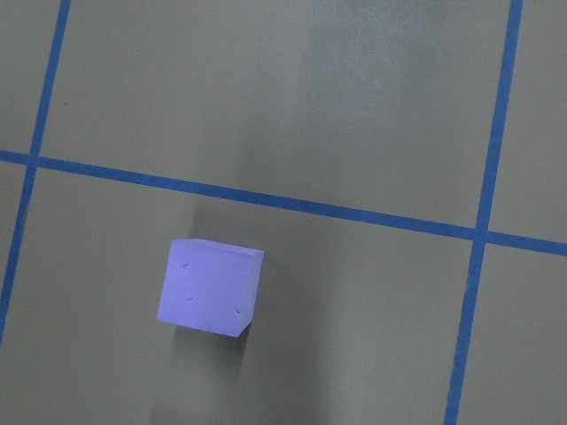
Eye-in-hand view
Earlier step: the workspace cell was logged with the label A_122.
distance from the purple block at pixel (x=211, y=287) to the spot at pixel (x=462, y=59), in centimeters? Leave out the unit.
27.6
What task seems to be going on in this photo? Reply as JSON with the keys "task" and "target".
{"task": "approaching an object, perhaps to pick it up", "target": "purple block"}
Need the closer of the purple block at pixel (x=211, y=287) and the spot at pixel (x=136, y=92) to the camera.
purple block at pixel (x=211, y=287)
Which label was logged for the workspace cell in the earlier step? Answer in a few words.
A_122
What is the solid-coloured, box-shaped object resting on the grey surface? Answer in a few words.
A purple block
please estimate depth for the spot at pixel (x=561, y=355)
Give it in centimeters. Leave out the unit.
32.2
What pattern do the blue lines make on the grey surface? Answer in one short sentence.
The blue lines cross to form a grid.
